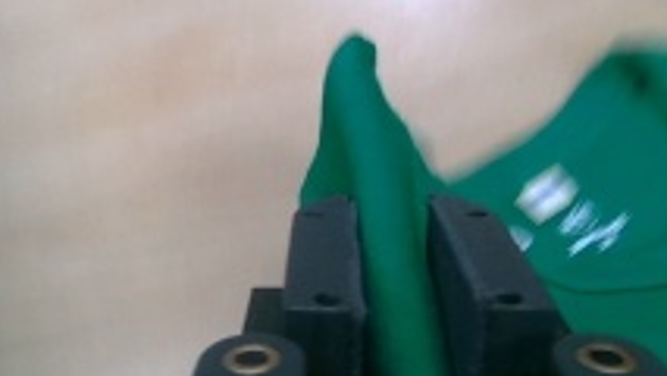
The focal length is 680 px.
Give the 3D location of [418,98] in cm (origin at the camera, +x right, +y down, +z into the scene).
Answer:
(3.1, -3.3, 25.1)

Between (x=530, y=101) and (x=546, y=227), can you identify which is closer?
(x=546, y=227)

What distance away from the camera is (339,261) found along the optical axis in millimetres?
91

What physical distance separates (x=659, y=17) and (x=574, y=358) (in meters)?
0.248

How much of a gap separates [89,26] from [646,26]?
0.729 feet

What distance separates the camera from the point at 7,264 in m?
0.207

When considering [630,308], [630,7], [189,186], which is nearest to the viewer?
[630,308]

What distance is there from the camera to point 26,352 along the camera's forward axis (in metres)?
0.191

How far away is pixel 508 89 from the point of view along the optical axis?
25.4 cm

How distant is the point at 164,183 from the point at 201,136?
0.076 feet

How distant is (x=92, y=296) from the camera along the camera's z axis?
20.2 centimetres

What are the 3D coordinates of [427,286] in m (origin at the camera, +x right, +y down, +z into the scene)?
(0.014, 0.015, 0.100)

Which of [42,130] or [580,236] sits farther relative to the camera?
[42,130]

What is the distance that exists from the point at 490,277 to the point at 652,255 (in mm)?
145

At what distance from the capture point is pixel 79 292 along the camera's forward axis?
20.2cm

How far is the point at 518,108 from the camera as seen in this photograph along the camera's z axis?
0.817 ft

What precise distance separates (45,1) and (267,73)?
0.102 metres

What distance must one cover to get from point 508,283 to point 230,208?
0.490 ft

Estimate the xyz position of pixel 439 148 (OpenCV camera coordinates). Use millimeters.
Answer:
(37, -13, 237)

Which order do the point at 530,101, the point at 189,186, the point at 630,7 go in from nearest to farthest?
1. the point at 189,186
2. the point at 530,101
3. the point at 630,7

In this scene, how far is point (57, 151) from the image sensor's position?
0.233 m

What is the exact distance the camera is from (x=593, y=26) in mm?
274
